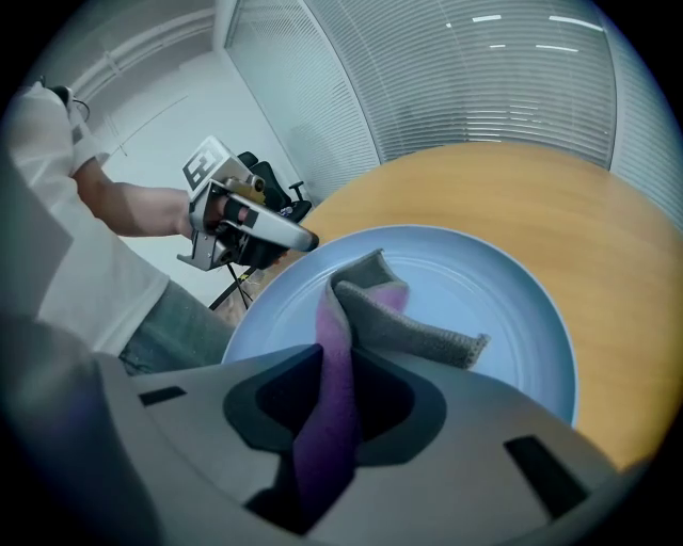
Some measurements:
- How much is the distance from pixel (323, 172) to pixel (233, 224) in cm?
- 135.5 cm
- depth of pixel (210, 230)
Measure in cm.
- 15.7 cm
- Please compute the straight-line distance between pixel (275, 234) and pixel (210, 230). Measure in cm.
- 8.5 cm
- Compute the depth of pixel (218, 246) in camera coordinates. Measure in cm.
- 16.8 cm
